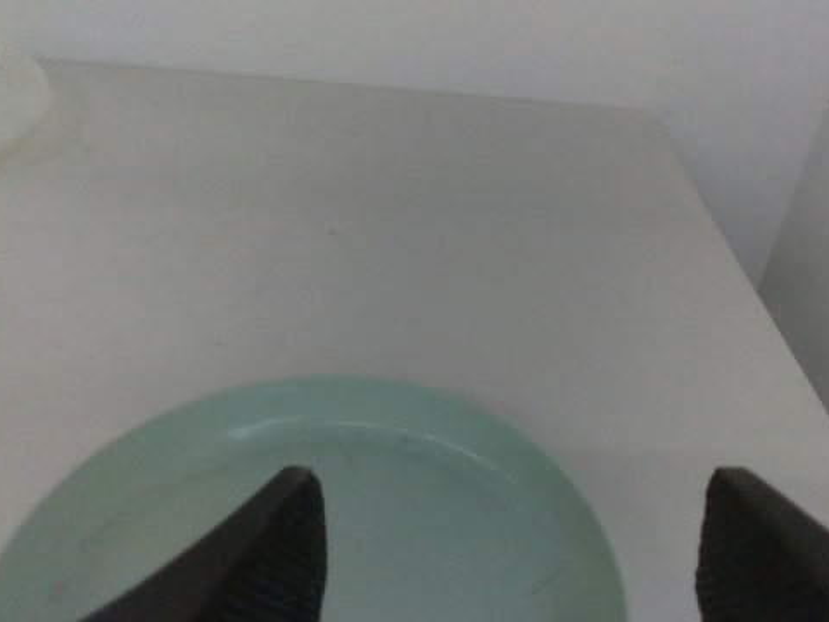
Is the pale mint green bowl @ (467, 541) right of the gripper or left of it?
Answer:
left
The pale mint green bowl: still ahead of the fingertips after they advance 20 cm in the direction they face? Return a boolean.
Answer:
false
